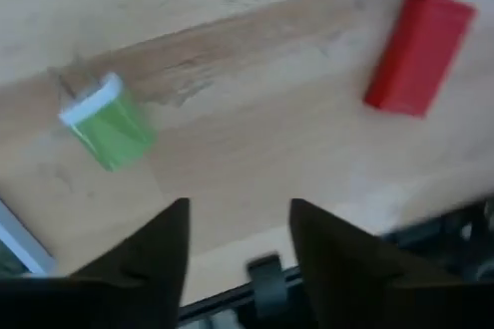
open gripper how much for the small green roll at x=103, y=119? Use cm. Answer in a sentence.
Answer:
To grasp the small green roll at x=103, y=119, the gripper must open about 2.8 centimetres.
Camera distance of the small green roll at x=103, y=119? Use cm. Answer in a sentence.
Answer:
From the lens, the small green roll at x=103, y=119 is about 13.8 centimetres away.
